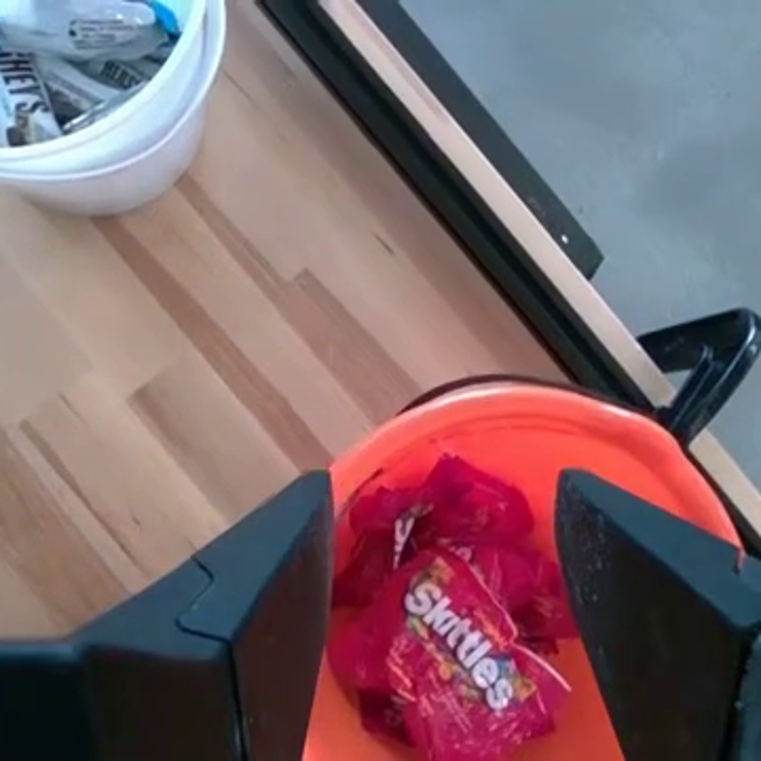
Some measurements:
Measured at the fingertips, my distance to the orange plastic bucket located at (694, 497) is 6 in.
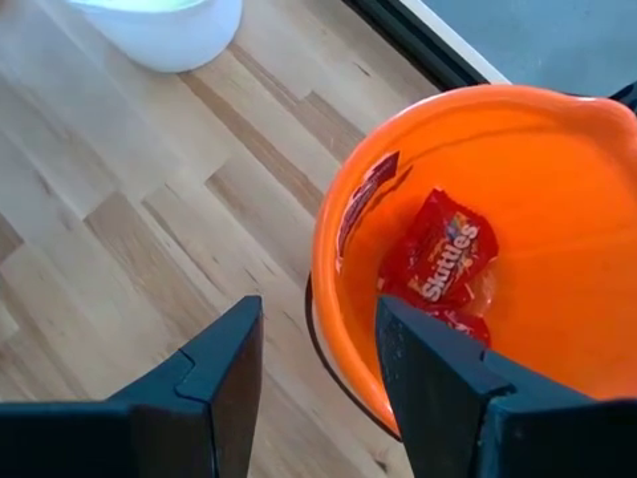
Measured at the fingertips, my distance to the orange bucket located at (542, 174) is 7 in.
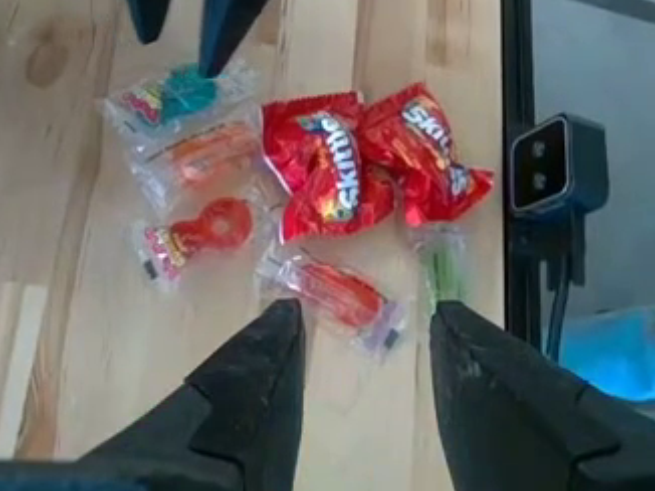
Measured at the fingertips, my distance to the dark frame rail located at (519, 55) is 13 in.
